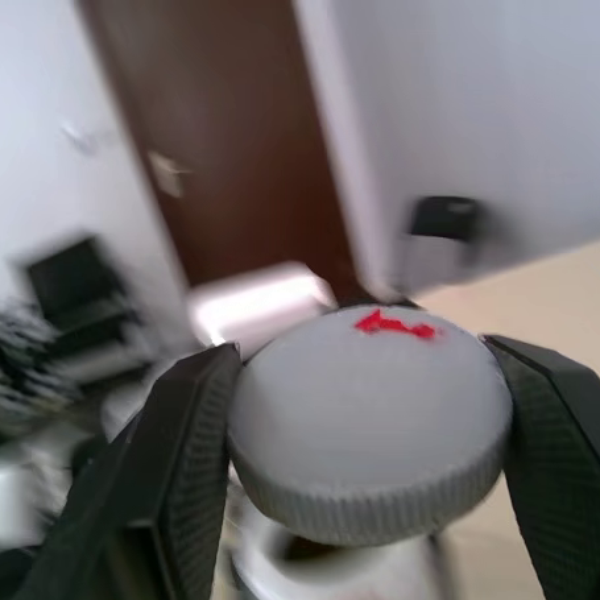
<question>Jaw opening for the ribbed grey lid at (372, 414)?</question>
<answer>Something like 0.044 meters.</answer>
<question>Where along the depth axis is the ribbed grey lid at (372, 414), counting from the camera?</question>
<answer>About 0.086 meters.</answer>
